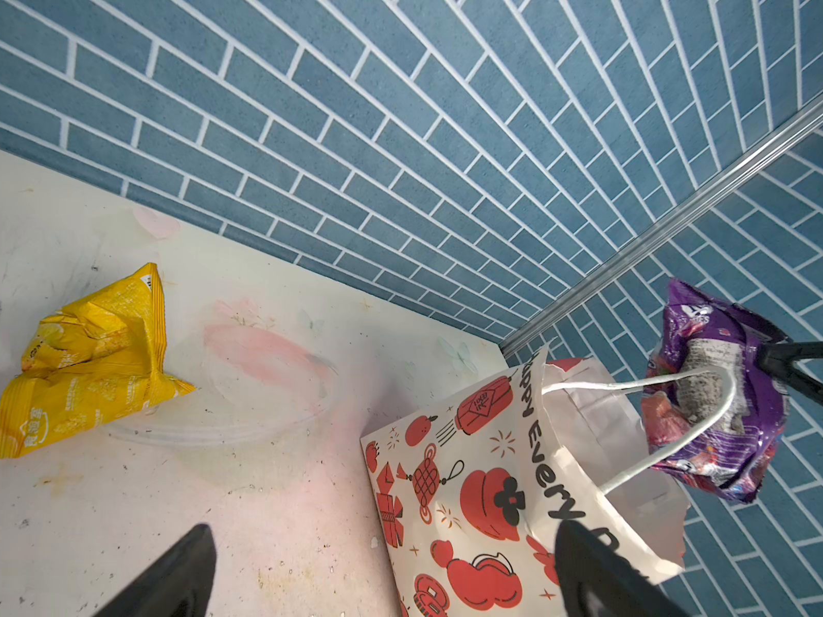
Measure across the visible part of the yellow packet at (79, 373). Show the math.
True size ~ 8.8 cm
Edge pixels: (57, 312), (99, 425)
Size in the image = sqrt((99 - 57)**2 + (425 - 312)**2) = 121 px
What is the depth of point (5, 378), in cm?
26.9
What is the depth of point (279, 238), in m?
0.556
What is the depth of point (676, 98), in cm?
54.3
